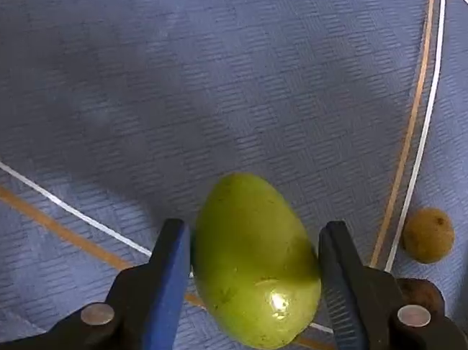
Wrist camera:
Q1. Could you tell me the width of the green mango near 255,262? Report lengths in centimeters. Answer in JSON.
A1. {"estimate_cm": 3.4}

Q2. How far away from the viewer does the small brown fruit near 428,233 sit? Report lengths in centimeters. Answer in JSON.
A2. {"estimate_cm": 17.8}

Q3. What's the depth of the green mango near 255,262 in this frame? Report lengths in centimeters. Answer in JSON.
A3. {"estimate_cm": 10.8}

